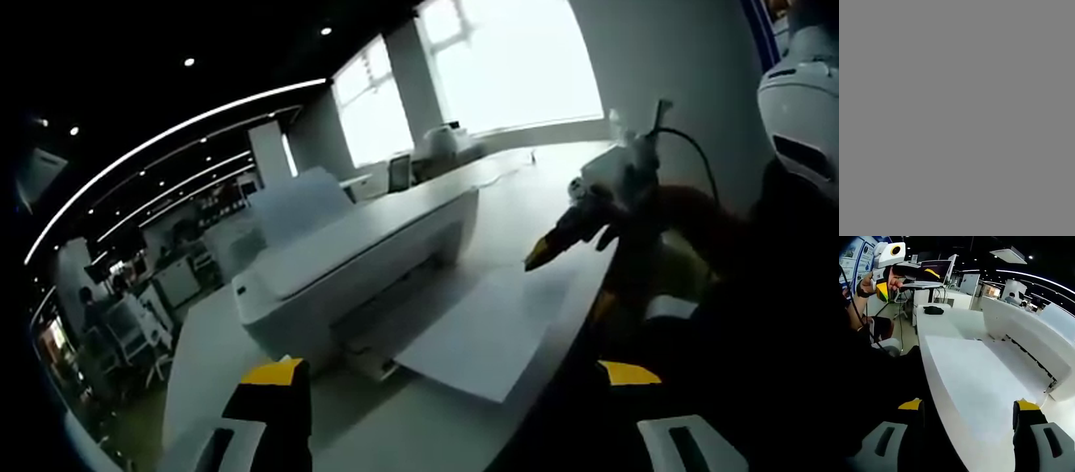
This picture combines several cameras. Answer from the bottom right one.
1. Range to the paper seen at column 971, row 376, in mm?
162 millimeters
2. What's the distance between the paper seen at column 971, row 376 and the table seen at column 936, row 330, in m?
0.236 meters
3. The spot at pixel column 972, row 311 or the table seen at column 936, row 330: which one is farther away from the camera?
the spot at pixel column 972, row 311
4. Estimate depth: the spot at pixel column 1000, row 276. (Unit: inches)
155.0 inches
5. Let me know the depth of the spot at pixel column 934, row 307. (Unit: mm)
500 millimeters
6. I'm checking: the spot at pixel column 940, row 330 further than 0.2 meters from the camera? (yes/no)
yes
